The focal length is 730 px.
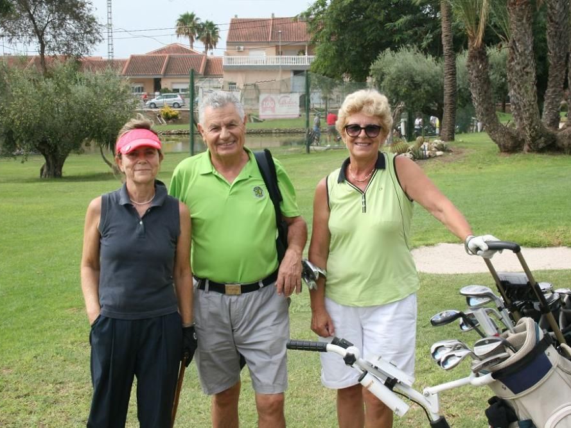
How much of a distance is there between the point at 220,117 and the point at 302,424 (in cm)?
196

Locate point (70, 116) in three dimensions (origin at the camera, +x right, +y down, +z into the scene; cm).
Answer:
(-731, -332, 2503)

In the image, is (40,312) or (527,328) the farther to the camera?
(40,312)

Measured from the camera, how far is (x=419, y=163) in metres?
17.7

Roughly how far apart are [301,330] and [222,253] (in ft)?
9.41

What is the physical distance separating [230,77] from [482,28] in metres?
46.5

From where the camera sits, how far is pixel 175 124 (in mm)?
50579

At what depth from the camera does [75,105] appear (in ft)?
82.3

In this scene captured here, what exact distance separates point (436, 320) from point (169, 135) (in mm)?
41837

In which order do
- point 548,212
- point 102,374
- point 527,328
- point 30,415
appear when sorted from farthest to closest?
point 548,212, point 30,415, point 102,374, point 527,328

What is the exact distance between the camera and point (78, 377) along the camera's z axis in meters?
5.27

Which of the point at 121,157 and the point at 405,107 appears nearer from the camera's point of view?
the point at 121,157

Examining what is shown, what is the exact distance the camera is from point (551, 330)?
3.07 metres

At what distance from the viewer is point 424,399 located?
2.50 m

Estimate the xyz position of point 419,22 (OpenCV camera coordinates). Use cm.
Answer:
(723, -1036, 3971)

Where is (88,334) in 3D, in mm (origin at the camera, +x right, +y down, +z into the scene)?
(-1696, 1039, 6338)

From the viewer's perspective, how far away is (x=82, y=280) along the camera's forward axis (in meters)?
3.52

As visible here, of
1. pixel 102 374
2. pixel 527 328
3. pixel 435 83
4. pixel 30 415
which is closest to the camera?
pixel 527 328

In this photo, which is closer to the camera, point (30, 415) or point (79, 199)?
point (30, 415)

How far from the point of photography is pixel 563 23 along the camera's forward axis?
1843 centimetres

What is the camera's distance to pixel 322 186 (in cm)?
370

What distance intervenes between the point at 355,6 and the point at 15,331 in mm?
36484

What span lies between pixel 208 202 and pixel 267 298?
0.56 meters
